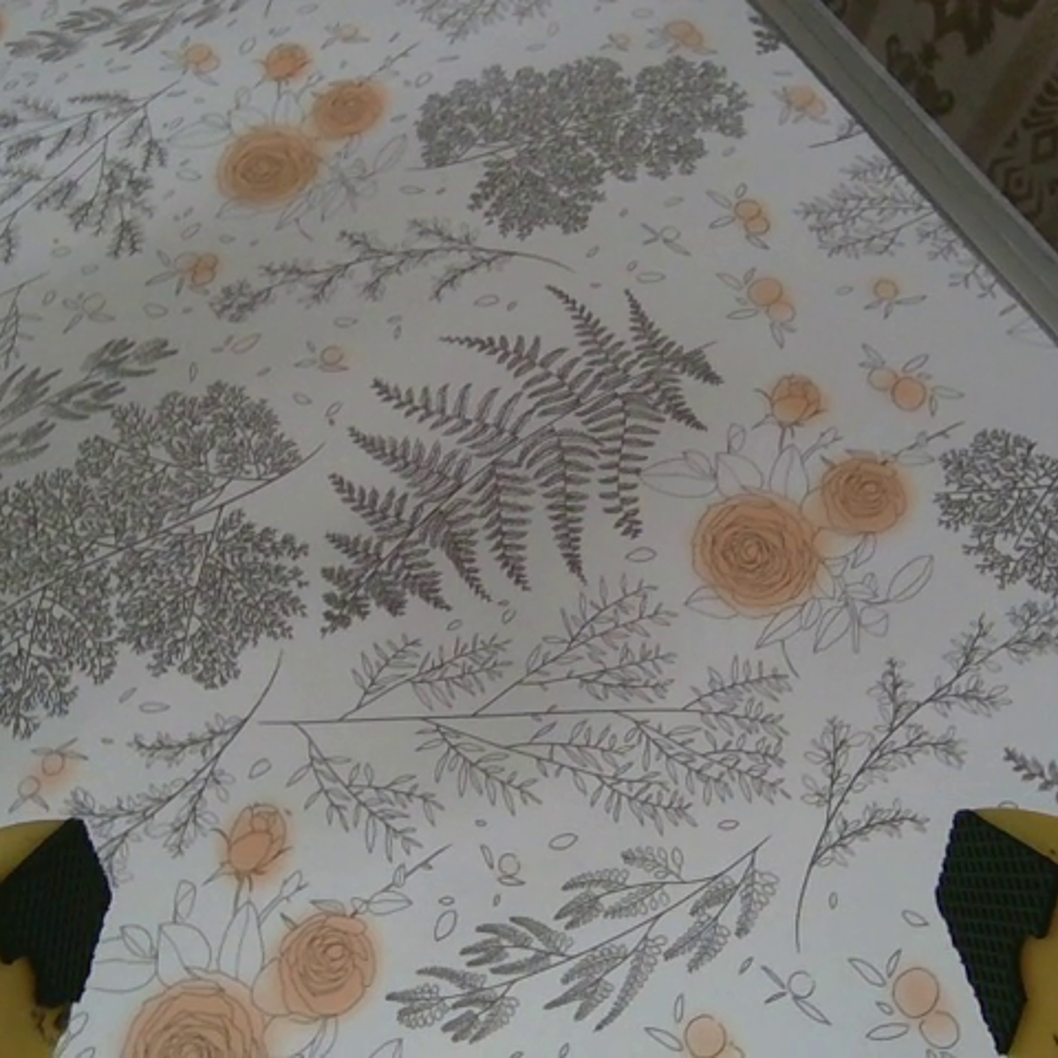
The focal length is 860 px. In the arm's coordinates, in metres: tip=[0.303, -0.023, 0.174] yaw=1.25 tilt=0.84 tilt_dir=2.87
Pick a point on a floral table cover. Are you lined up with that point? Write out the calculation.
Floral table cover: pixel (441, 468)
Going straight down, the gripper lands at: (549, 877)
Offset right in the picture ≈ -0.032 m
Offset up in the picture ≈ 0.127 m
Picture right, in the arm's axes = (cos(yaw), sin(yaw)) = (cos(1.25), sin(1.25)) = (0.315, 0.949)
Picture up, in the arm's axes = (-sin(yaw), cos(yaw)) = (-0.949, 0.315)
Move = offset right × picture right + offset up × picture up = -0.032 × (0.315, 0.949) + 0.127 × (-0.949, 0.315) = (-0.131, 0.010) m
New position = tip + move = (0.303, -0.023) + (-0.131, 0.010) = (0.172, -0.013) m
Distance to move = √((-0.131)² + 0.010²) = 0.131 m
Lined up (within 0.02 m)? 0.131 ≥ 0.02, so no
